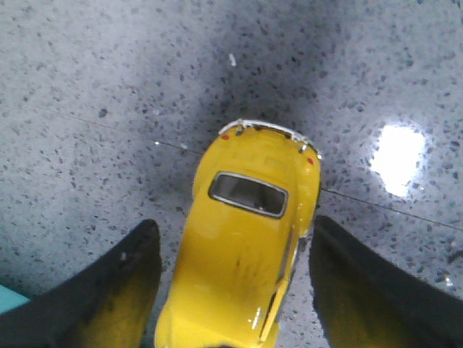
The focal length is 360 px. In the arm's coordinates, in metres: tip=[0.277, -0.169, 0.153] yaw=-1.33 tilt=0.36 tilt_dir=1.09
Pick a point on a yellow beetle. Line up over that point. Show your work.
Yellow beetle: pixel (256, 186)
Where the gripper would land: (230, 261)
Offset right in the picture ≈ 0.007 m
Offset up in the picture ≈ 0.025 m
Picture right, in the arm's axes = (cos(yaw), sin(yaw)) = (cos(-1.33), sin(-1.33)) = (0.238, -0.971)
Picture up, in the arm's axes = (-sin(yaw), cos(yaw)) = (0.971, 0.238)
Move = offset right * picture right + offset up * picture up = 0.007 * (0.238, -0.971) + 0.025 * (0.971, 0.238) = (0.026, -0.001) m
Goal = tip + move = (0.277, -0.169) + (0.026, -0.001) = (0.303, -0.170) m
Length of the move = sqrt(0.026^2 + (-0.001)^2) = 0.026 m
Lined up before moving (within 0.02 m)? 0.026 >= 0.02, so no
